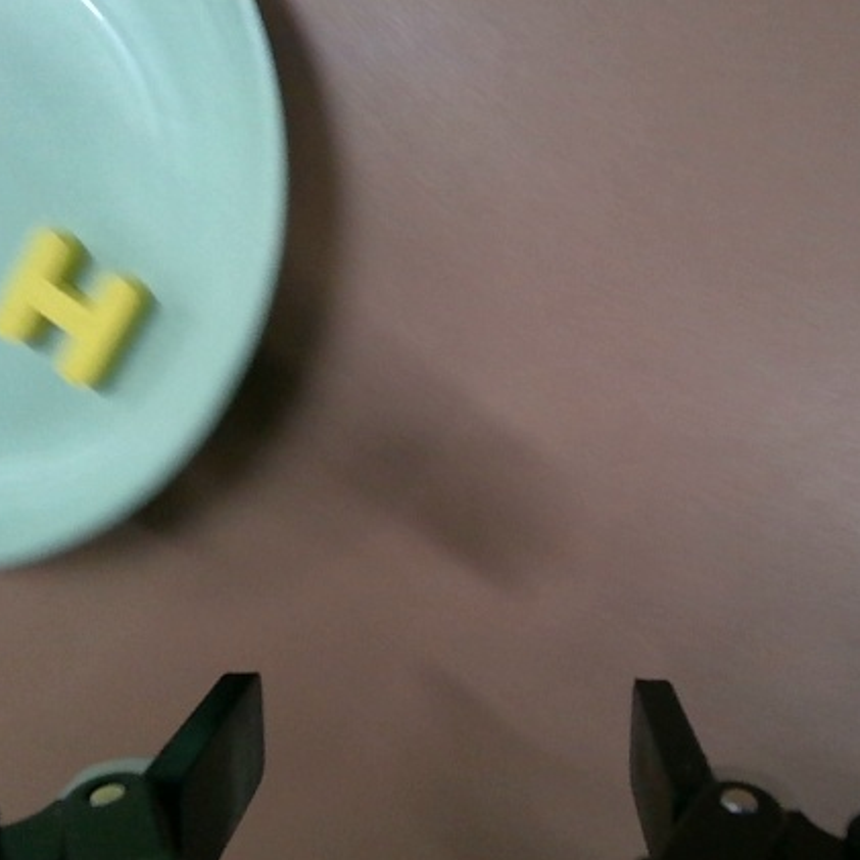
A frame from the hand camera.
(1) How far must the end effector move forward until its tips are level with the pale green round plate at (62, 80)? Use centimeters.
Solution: I'd say 4.6 cm.
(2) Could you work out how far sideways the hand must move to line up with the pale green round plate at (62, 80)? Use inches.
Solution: Best guess: 3.9 in left.
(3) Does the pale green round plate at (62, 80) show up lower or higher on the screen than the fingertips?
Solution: The pale green round plate at (62, 80) is higher in the picture.
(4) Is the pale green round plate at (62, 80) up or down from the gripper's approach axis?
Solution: Go up.
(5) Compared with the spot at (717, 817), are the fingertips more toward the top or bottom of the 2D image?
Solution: The fingertips are nearer the top of the 2D image than the spot at (717, 817).
